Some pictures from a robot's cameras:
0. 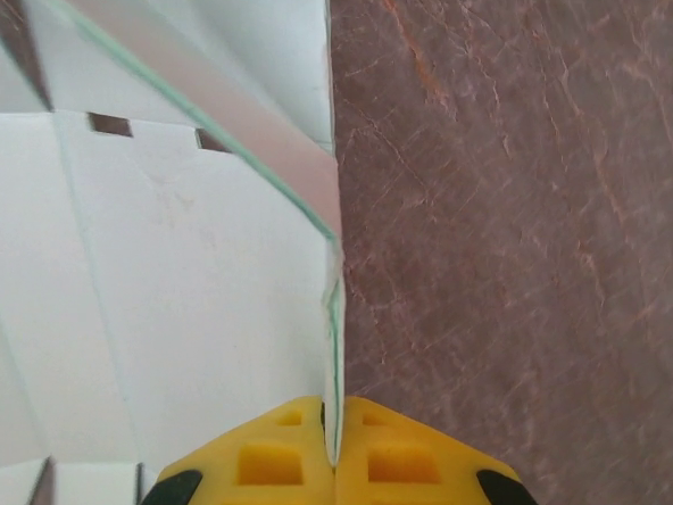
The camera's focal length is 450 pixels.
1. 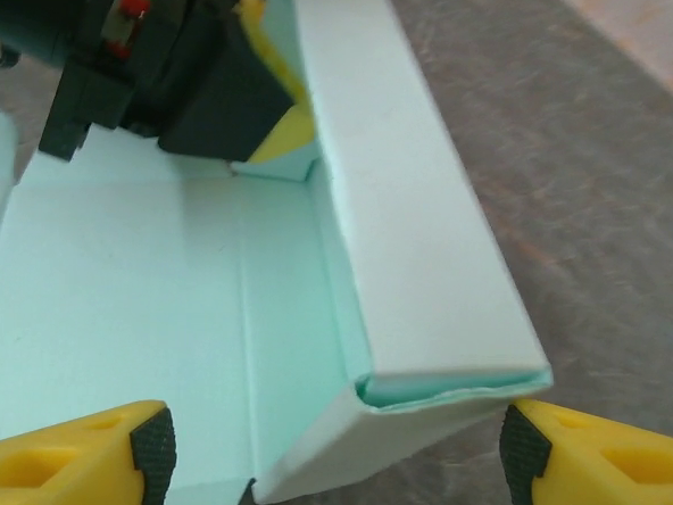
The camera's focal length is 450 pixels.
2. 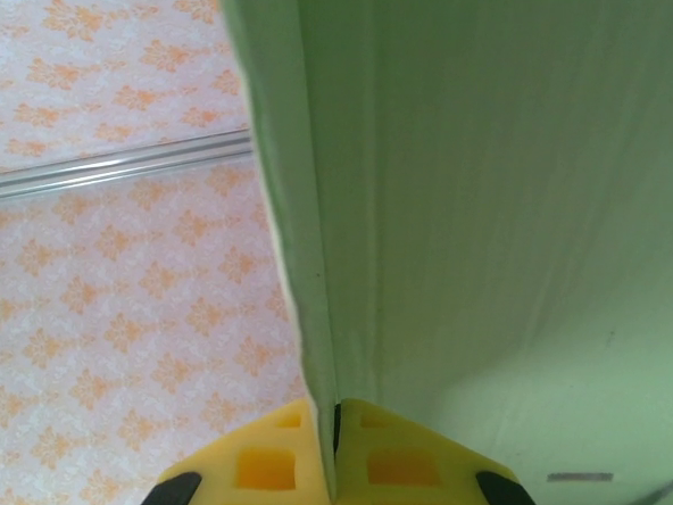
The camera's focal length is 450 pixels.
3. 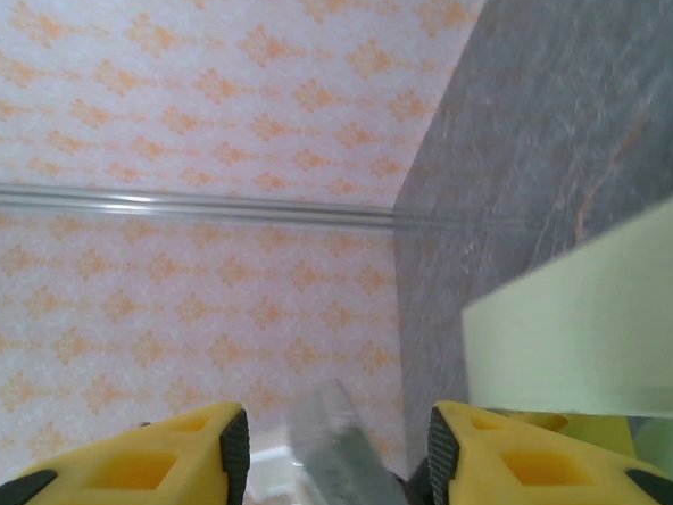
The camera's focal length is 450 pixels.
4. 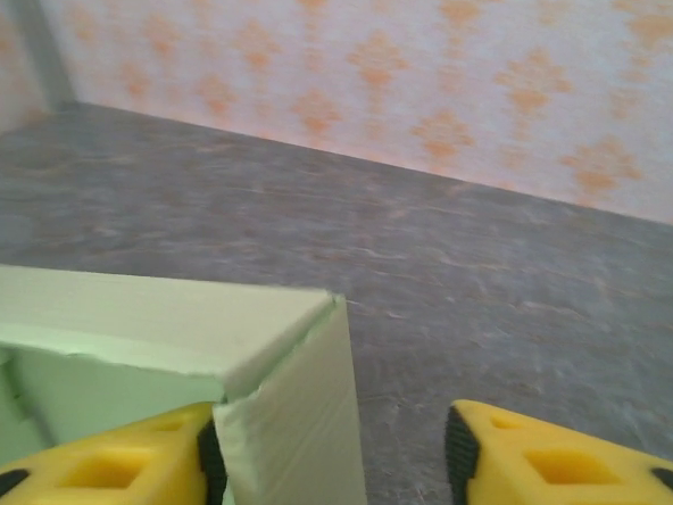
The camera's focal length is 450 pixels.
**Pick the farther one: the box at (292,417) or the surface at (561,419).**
the surface at (561,419)

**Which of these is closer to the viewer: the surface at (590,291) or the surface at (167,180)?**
the surface at (590,291)

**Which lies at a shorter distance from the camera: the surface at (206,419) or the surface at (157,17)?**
the surface at (206,419)

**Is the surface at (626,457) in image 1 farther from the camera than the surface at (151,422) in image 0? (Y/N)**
N

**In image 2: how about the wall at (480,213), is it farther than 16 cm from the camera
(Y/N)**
N

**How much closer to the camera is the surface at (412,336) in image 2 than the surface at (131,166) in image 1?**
12.4 cm

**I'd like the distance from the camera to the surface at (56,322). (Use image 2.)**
66.8 cm

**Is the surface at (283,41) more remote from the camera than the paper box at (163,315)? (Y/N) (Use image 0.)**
Y

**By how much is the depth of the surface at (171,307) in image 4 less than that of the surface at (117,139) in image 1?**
13.3 cm

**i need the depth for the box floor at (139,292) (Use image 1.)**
19.2 cm

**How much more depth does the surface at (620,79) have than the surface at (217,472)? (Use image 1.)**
25.1 cm

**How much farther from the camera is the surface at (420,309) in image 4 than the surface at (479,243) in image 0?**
4.0 cm

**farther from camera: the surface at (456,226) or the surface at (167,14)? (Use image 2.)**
the surface at (167,14)

